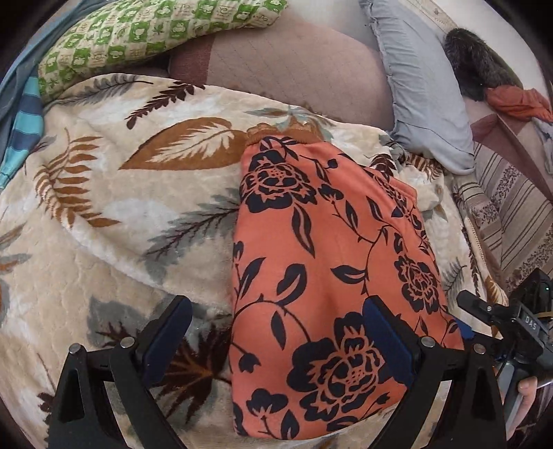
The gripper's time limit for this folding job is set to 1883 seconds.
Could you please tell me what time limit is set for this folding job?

1883 seconds

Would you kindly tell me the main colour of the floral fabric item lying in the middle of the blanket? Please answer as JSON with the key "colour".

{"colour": "orange"}

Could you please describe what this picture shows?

A folded piece of fabric with a dark floral pattern lies on a leaf-print blanket, with pillows and other fabrics around it and black gripper fingers reaching in from the bottom edge.

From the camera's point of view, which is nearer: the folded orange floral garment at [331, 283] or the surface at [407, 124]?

the folded orange floral garment at [331, 283]

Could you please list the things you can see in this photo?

There are a floral cloth item, a leaf-print blanket, pillows, several other fabrics, black gripper fingers, and part of a hand holding a black device.

